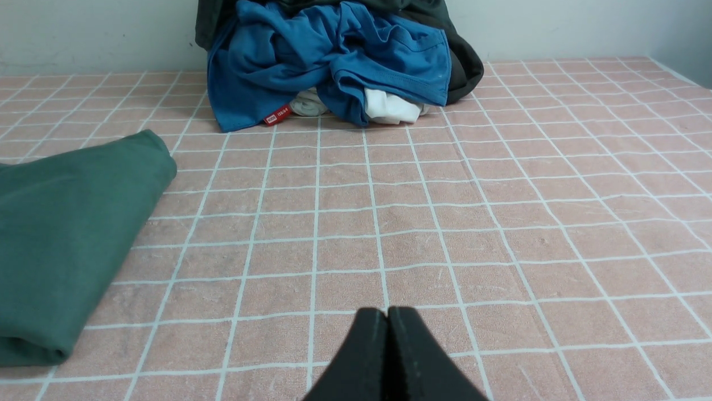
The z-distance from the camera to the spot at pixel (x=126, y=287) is 359 mm.
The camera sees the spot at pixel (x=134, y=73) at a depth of 734 mm.
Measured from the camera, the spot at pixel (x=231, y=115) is 576 mm away.
